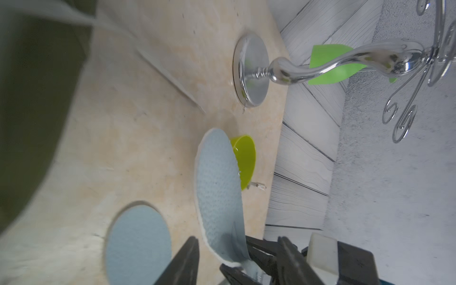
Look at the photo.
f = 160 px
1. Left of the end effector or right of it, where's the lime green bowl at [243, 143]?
right
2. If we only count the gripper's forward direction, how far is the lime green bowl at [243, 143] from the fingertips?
258 millimetres
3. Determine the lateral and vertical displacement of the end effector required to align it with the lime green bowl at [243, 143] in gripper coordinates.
25 millimetres to the right and 60 millimetres down
